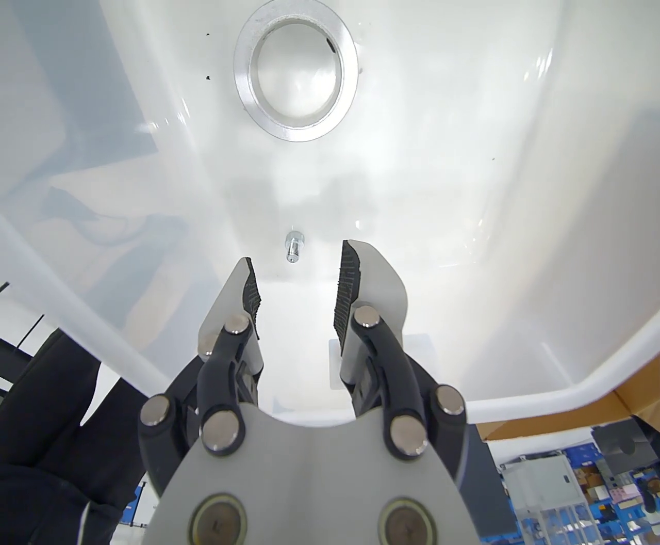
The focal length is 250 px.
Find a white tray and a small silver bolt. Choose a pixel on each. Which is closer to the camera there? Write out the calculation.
White tray: at (514, 169), depth ≈ 13.4 cm
Small silver bolt: at (293, 247), depth ≈ 16.0 cm
Depths: 13.4 < 16.0
Closer: white tray
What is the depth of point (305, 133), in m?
0.114
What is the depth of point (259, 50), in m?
0.100
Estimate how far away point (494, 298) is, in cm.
21.2
